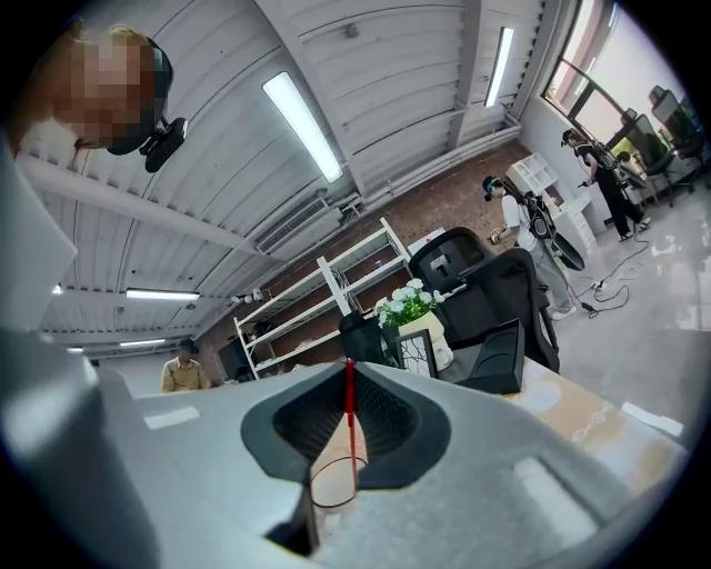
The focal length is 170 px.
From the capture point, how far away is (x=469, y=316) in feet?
1.511

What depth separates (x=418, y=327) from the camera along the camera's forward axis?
427mm

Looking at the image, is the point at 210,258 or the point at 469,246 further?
the point at 210,258

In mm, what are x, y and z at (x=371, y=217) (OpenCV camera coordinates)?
(308, -1071, 2694)

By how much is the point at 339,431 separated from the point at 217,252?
287.1cm

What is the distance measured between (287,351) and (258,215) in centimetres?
237.0

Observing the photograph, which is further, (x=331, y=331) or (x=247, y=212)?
(x=331, y=331)

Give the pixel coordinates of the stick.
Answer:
[351,428]

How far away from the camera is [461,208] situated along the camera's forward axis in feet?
7.488

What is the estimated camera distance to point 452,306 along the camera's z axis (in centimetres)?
49.0

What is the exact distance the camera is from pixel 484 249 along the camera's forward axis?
478 mm

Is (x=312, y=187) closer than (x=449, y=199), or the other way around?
(x=312, y=187)

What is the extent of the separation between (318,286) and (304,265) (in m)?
0.513

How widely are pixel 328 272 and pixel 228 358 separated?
2903 mm

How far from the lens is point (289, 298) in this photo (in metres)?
2.583

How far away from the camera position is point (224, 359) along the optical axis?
111.28 inches

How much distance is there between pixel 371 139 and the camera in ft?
5.697

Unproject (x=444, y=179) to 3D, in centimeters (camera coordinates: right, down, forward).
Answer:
(156.7, -173.9, 239.8)
